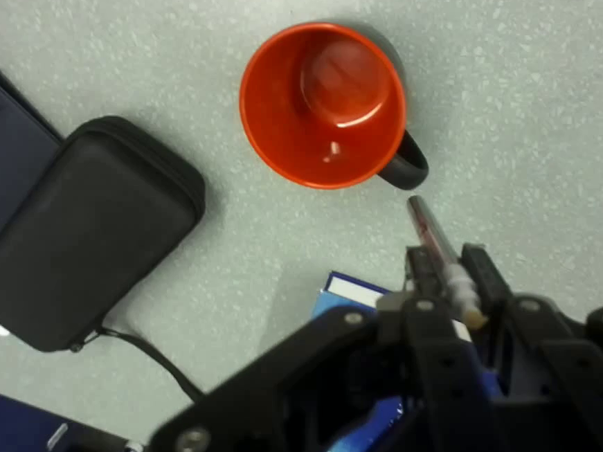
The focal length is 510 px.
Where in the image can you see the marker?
[430,227]

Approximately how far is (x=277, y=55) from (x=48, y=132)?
22.3 centimetres

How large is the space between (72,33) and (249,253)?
0.207 m

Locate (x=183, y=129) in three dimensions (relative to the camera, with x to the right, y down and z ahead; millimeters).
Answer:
(-88, -73, 393)

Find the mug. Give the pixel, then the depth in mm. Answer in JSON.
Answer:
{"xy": [315, 108], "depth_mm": 338}

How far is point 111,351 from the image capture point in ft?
1.747

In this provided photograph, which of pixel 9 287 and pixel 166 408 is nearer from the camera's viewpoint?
pixel 9 287

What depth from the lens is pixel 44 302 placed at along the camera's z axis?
443 millimetres

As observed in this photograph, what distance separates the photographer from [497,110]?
319 mm

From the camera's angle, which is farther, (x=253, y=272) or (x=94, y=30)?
(x=253, y=272)

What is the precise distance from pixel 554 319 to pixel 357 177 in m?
0.178

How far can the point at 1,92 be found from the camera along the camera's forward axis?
40.0 cm

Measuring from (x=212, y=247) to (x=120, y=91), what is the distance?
0.460 ft

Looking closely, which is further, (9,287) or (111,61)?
(9,287)

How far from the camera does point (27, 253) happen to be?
41.4 centimetres

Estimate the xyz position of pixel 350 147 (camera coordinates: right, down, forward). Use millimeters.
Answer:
(32, -51, 323)

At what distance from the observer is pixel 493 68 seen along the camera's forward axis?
0.308m

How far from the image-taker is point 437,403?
8.5cm

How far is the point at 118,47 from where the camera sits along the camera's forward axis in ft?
1.229
